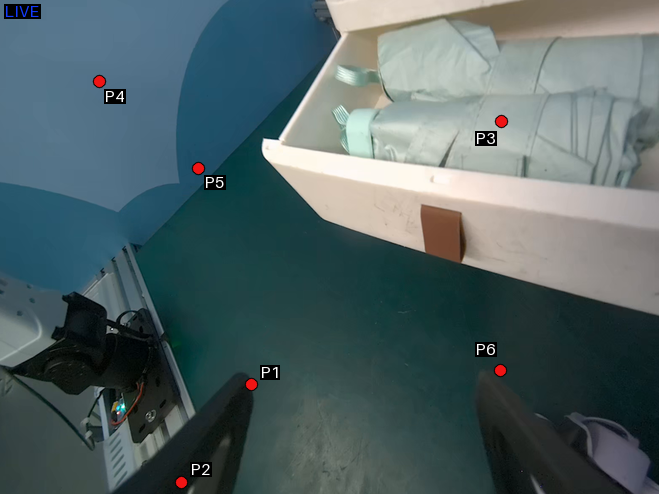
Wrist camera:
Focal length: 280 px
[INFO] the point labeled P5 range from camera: 70.2 centimetres
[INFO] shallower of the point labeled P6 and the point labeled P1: the point labeled P6
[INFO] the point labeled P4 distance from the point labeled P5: 21.7 centimetres
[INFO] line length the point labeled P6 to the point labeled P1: 29.6 centimetres
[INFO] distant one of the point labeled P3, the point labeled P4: the point labeled P4
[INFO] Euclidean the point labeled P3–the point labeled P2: 18.8 centimetres
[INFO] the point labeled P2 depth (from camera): 6.6 centimetres
